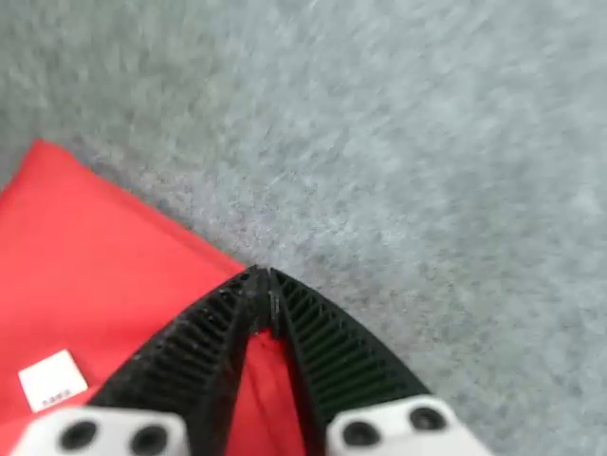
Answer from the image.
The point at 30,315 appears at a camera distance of 5.5 in.
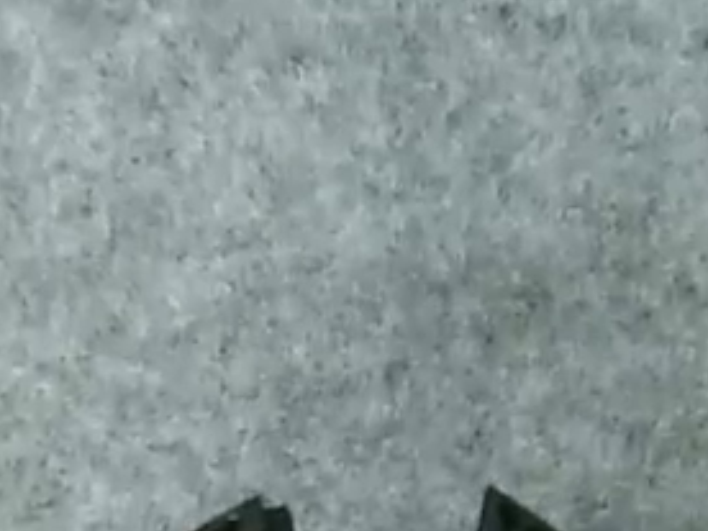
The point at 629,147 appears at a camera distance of 5.7 in.
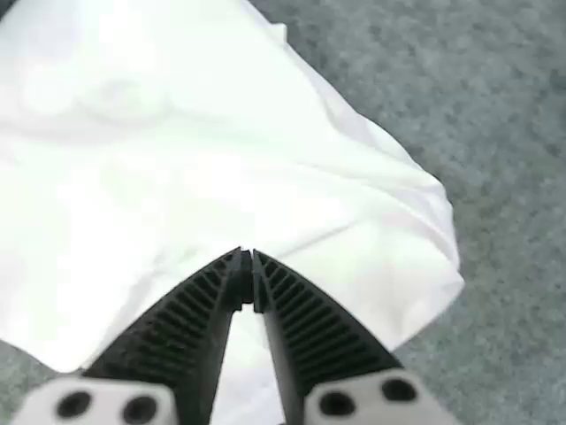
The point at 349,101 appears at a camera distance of 6.2 in.
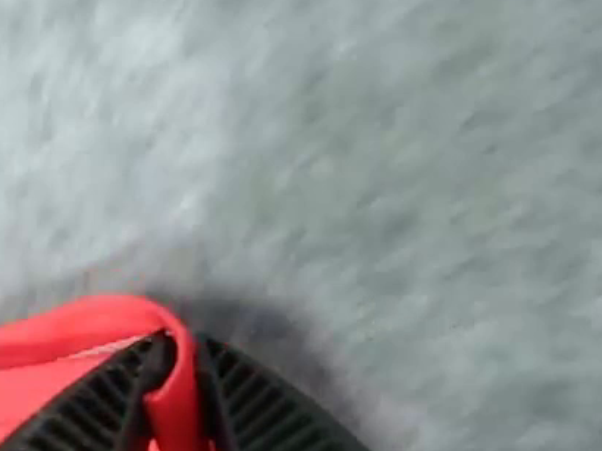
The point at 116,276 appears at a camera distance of 5.5 in.
